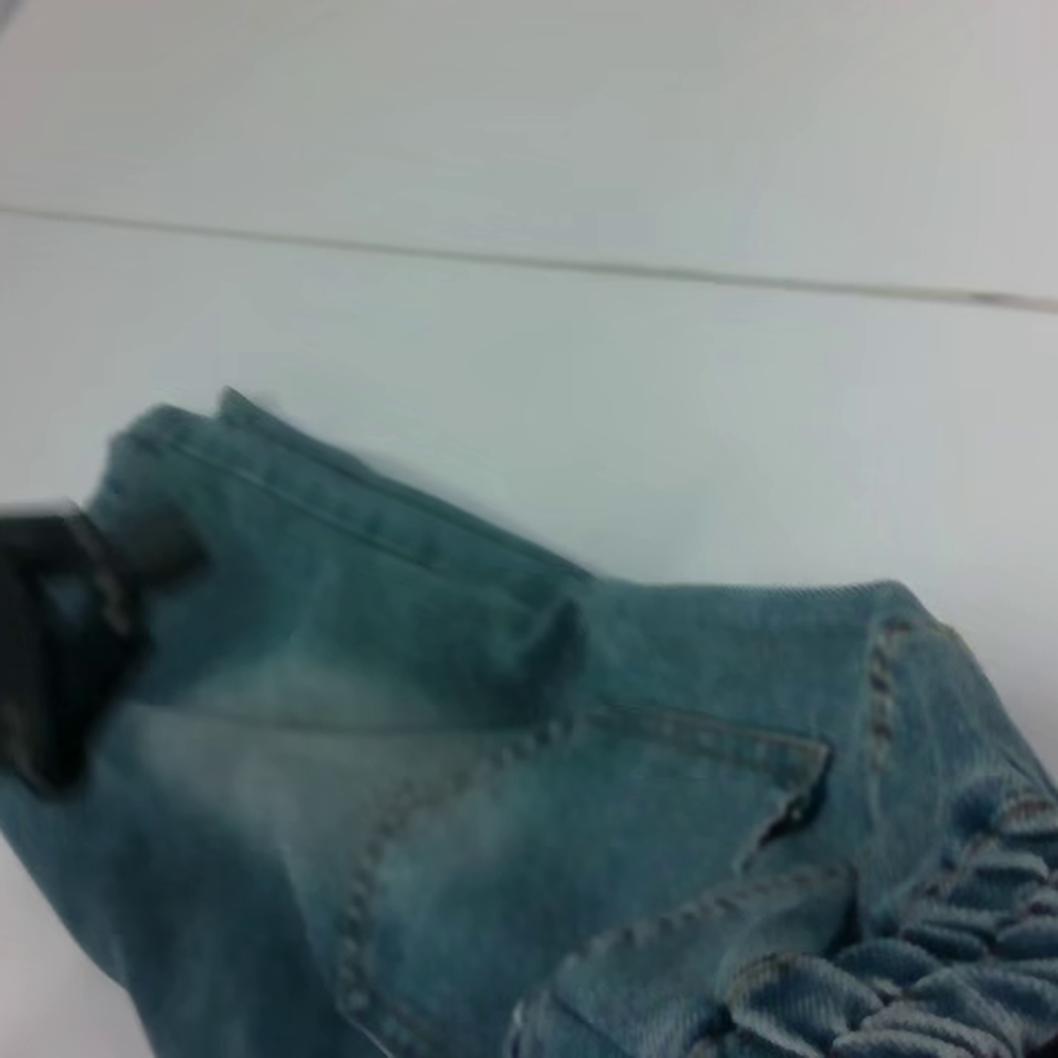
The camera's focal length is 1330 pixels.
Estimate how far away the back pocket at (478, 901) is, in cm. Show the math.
Actual size ≈ 13.6 cm
Edge pixels: (339, 1005), (720, 723)
Size in the image = sqrt((720 - 339)^2 + (1005 - 723)^2) = 474 px
Depth = focal length * actual size / size in the image = 1330 * 13.6 / 474 = 38.2 cm
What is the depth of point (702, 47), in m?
0.543
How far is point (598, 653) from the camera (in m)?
0.402
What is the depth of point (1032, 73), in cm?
45.2
